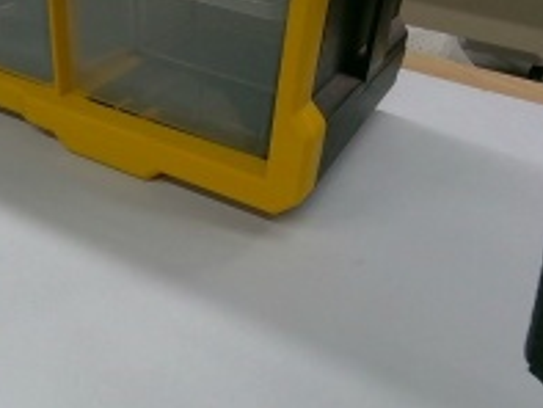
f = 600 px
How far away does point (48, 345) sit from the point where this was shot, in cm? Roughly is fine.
Around 20 cm
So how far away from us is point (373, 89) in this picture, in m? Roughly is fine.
Around 0.31 m
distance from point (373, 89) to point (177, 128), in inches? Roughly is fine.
Around 4 in
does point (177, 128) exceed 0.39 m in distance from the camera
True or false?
False
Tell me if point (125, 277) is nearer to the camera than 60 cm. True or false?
True
